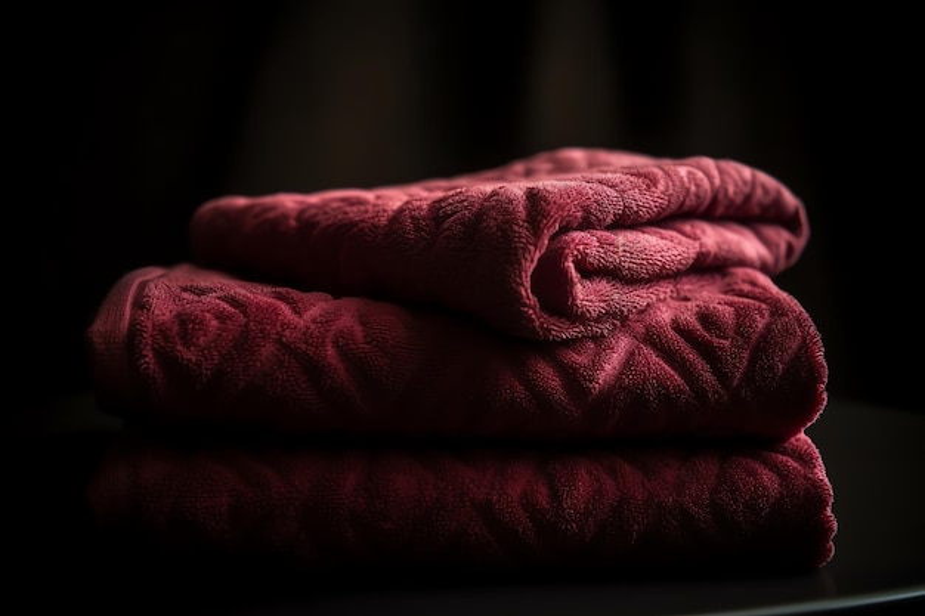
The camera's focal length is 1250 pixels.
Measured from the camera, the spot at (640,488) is 58.1 cm away.
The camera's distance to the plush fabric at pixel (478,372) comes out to 57.2 cm.
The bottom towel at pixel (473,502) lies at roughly 57.4 cm from the camera.
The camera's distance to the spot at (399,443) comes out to 58.9 cm.
